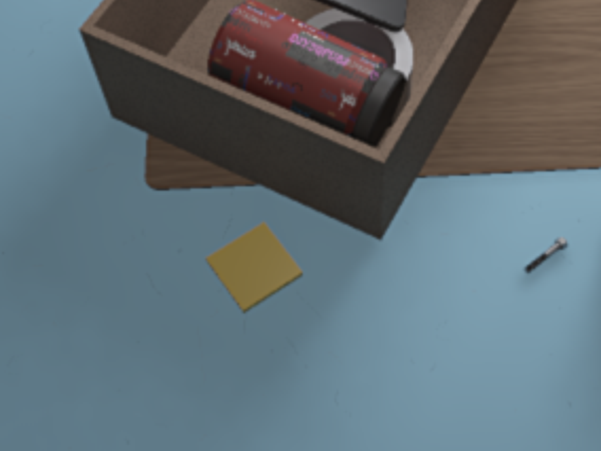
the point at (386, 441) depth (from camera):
0.75 metres.
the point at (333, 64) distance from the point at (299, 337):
0.21 metres.
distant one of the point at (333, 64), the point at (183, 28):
The point at (183, 28).
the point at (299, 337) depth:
0.79 metres.
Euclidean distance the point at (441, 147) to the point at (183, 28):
0.26 metres.
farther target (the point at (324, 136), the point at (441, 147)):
The point at (441, 147).
